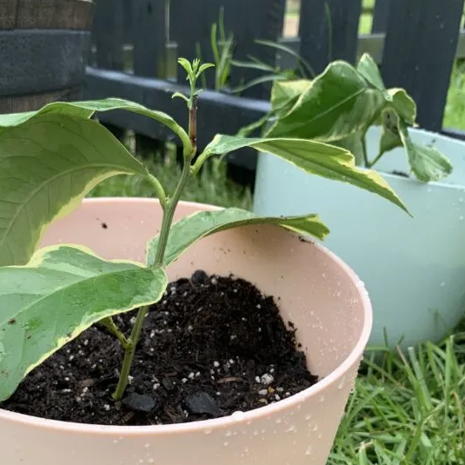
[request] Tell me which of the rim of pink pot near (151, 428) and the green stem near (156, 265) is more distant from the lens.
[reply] The green stem
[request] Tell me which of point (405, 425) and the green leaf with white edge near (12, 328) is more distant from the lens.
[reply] Point (405, 425)
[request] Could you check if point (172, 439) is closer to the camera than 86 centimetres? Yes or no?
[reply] Yes
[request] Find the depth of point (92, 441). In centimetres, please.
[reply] Approximately 41.7 centimetres
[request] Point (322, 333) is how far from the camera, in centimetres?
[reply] Approximately 57.8 centimetres
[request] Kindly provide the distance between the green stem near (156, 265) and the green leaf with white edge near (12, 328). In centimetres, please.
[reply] Approximately 9.6 centimetres
